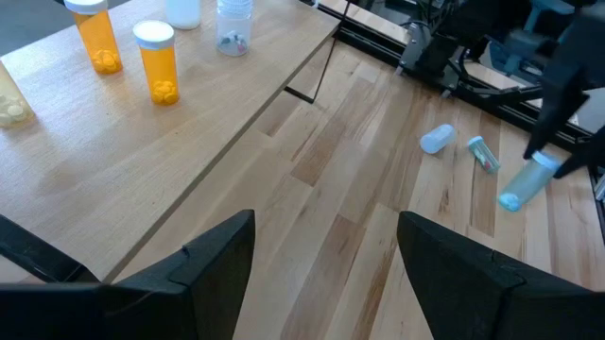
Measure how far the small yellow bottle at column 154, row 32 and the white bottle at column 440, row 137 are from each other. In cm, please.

43.8 cm

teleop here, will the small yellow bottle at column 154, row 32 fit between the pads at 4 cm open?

yes

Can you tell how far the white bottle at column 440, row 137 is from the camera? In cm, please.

50.0 cm

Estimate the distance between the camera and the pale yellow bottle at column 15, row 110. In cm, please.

20.8 cm

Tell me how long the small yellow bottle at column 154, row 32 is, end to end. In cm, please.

6.3 cm

